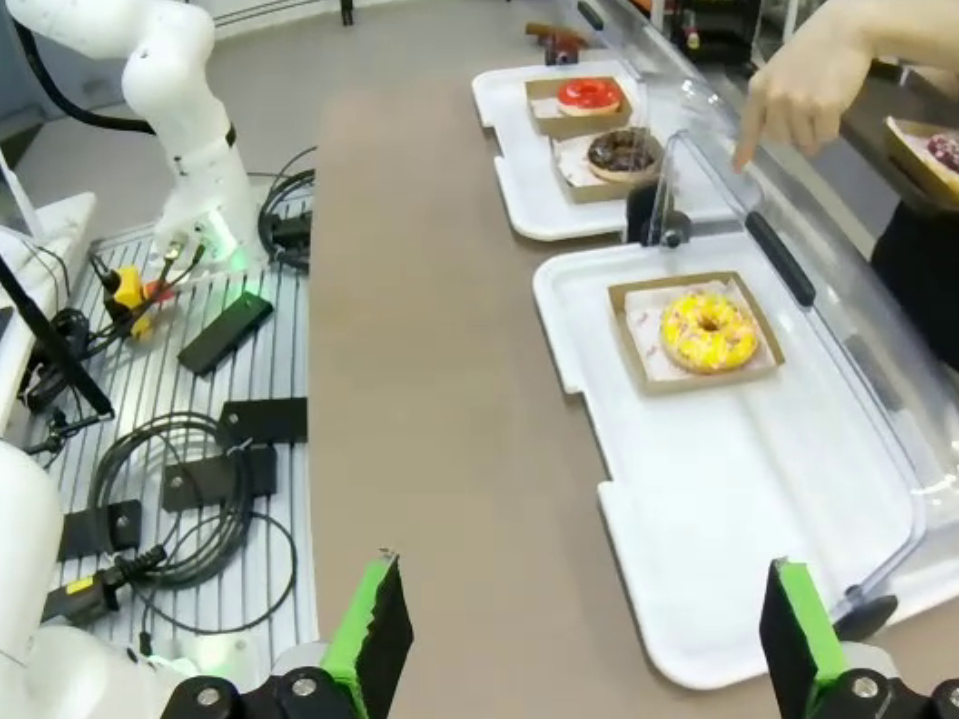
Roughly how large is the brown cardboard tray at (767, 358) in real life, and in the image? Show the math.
Physical size ≈ 15.0 cm
Edges: (619, 342), (767, 321)
Size in the image = sqrt((767 - 619)^2 + (342 - 321)^2) = 149 px
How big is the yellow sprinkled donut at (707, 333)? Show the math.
Physical size ≈ 9.2 cm
Edges: (662, 334), (756, 334)
Size in the image = 756 - 662 = 94 px
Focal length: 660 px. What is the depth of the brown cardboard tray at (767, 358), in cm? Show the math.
Depth = focal length * physical size / size in the image = 660 * 15.0 / 149 = 66.4 cm
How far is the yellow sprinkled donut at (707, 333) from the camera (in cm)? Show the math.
Depth = focal length * physical size / size in the image = 660 * 9.2 / 94 = 64.6 cm
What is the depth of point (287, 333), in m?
0.866
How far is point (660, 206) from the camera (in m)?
0.659
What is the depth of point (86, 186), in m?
2.495
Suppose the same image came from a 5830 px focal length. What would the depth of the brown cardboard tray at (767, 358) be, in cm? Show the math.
Depth = focal length * physical size / size in the image = 5830 * 15.0 / 149 = 586.9 cm
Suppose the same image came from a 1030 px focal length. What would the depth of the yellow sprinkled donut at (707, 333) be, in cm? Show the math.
Depth = focal length * physical size / size in the image = 1030 * 9.2 / 94 = 100.8 cm
